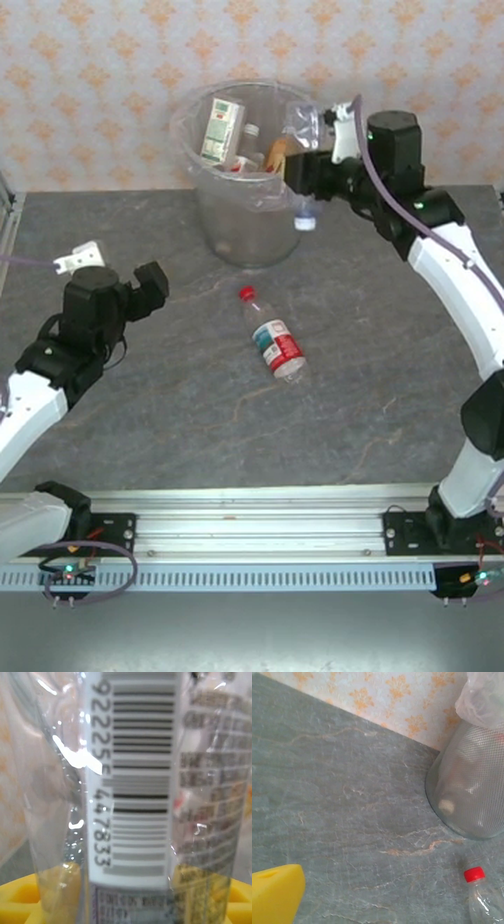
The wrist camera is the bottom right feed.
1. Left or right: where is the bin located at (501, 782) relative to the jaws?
right
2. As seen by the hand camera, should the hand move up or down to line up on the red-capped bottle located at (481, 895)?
down
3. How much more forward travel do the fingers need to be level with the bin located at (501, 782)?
~0.212 m
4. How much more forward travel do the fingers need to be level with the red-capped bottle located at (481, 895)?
~0.166 m
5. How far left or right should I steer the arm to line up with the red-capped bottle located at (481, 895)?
0.123 m right
